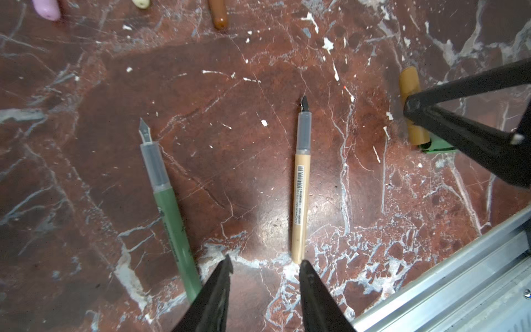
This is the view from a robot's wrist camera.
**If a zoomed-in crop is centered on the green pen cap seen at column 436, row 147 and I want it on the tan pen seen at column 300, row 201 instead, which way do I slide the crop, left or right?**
left

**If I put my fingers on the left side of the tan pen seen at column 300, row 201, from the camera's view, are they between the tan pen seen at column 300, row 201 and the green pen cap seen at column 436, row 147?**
no

